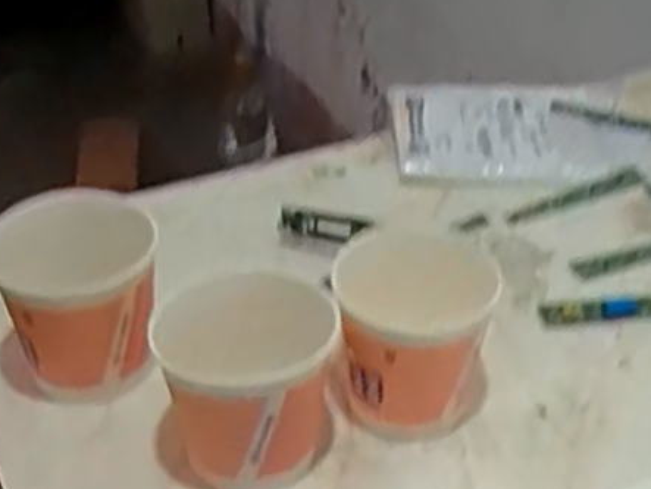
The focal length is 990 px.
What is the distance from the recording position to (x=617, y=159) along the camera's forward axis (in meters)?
0.603

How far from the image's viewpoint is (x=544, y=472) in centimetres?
40.8

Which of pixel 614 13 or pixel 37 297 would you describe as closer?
pixel 37 297

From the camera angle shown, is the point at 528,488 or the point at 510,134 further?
the point at 510,134

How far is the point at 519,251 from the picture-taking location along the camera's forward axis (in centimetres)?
52.7

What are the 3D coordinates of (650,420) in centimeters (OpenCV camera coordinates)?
(14.6, 7.9, 43.3)

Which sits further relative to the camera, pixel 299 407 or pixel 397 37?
pixel 397 37

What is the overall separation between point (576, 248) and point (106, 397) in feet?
0.851

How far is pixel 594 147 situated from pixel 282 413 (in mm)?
316

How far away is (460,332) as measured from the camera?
1.260 ft

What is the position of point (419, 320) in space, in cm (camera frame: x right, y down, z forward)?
(3.7, 3.0, 38.4)

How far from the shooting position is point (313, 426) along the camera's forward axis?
1.311 feet

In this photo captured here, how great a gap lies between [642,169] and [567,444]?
233 millimetres

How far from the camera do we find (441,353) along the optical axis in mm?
391

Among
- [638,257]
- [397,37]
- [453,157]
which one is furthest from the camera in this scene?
[397,37]

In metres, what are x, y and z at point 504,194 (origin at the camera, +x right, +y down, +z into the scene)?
(0.105, -0.029, 0.574)

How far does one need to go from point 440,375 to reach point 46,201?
185 millimetres

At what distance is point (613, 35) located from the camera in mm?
1005

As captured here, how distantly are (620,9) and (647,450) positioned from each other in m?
0.682

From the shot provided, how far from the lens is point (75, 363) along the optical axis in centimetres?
42.6

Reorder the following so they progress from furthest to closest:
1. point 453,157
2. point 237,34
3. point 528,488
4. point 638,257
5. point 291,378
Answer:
point 237,34 → point 453,157 → point 638,257 → point 528,488 → point 291,378

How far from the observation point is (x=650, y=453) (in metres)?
0.418

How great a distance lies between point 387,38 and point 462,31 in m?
0.243
